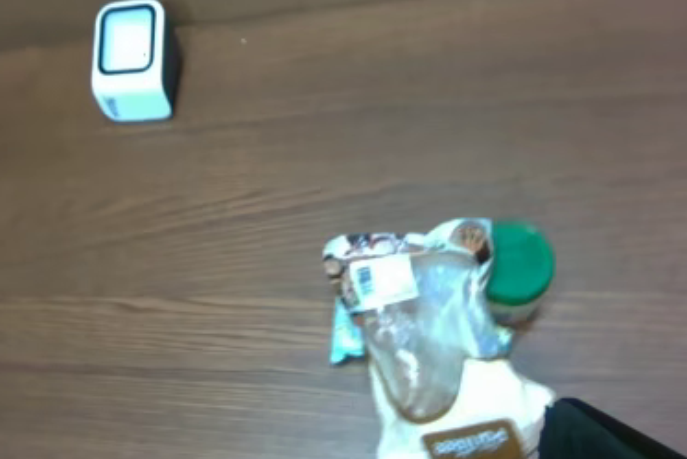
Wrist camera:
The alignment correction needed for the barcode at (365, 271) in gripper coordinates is 8.6 cm to the right and 17.8 cm down.
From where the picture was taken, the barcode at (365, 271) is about 48.6 cm away.
